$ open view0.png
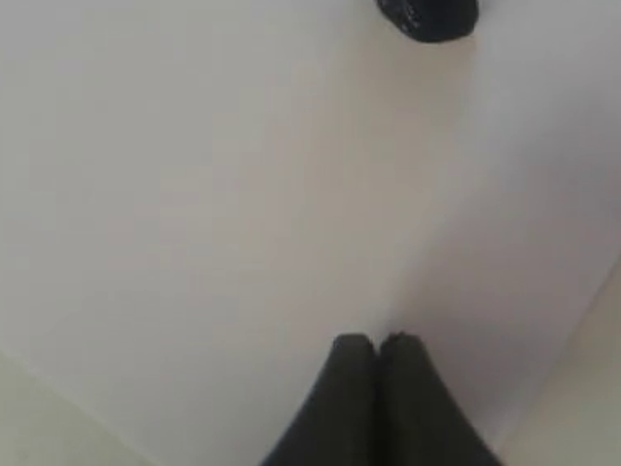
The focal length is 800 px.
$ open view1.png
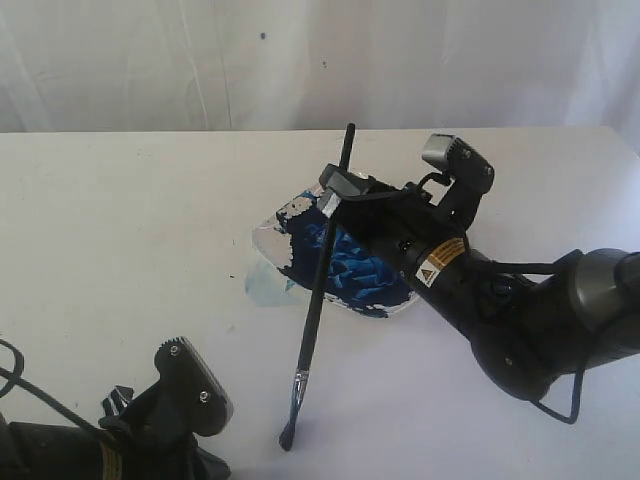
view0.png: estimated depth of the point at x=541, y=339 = 13 centimeters
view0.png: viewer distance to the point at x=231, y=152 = 14 centimeters
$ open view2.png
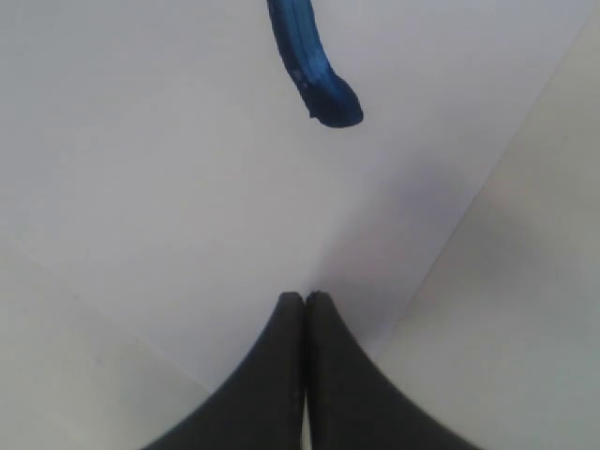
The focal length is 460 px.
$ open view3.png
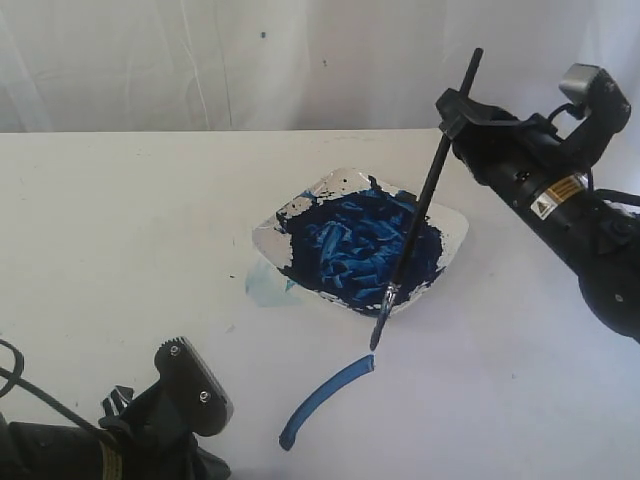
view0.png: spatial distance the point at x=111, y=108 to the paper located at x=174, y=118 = 1 centimeter
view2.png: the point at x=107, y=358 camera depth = 13 centimeters
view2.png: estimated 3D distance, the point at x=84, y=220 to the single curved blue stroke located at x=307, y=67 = 8 centimeters
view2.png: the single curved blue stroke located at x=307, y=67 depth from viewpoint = 15 centimeters
